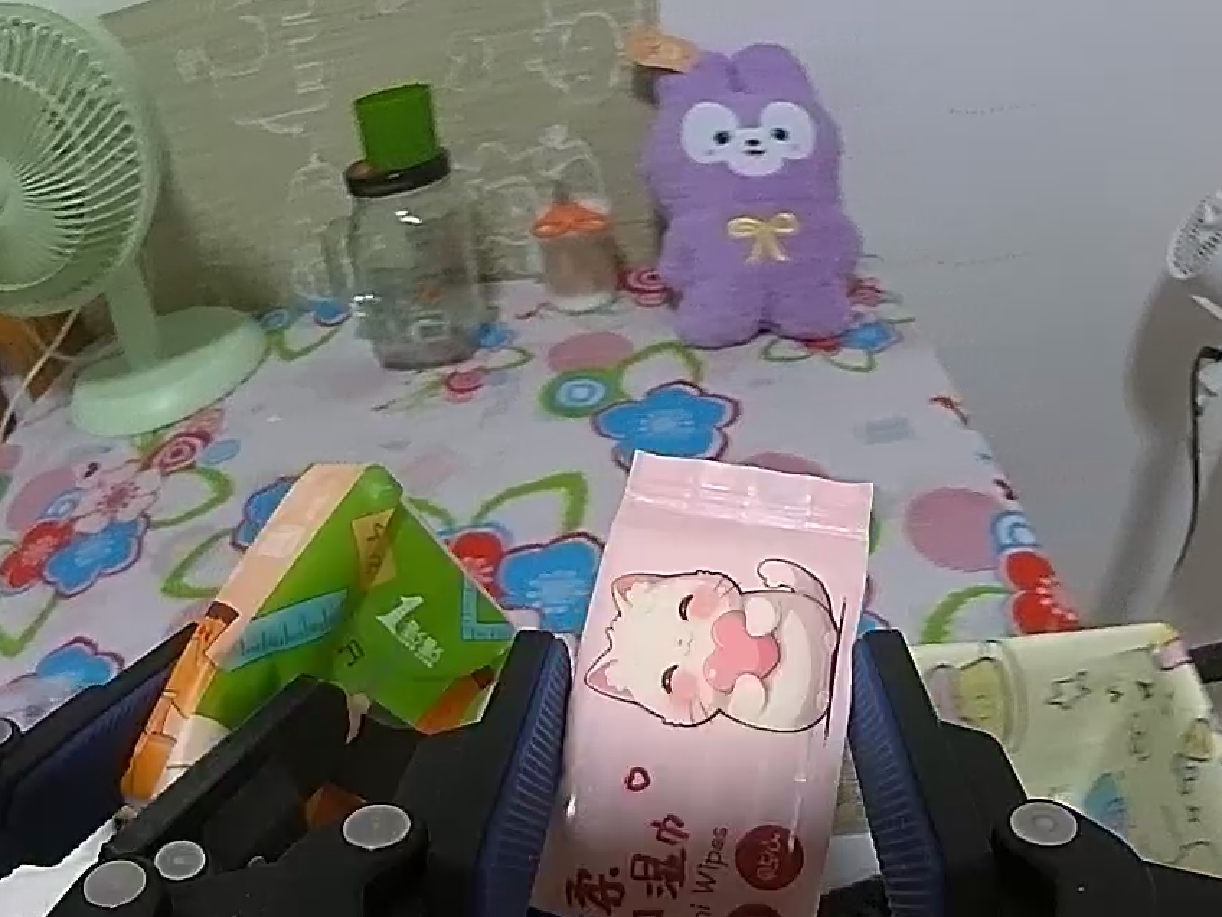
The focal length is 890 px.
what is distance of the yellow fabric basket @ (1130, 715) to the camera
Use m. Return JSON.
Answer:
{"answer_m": 0.243}
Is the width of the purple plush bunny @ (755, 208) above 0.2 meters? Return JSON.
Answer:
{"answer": false}
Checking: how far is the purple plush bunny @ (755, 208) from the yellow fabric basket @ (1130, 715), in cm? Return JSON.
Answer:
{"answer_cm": 40.7}
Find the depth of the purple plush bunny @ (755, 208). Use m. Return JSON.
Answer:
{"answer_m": 0.562}
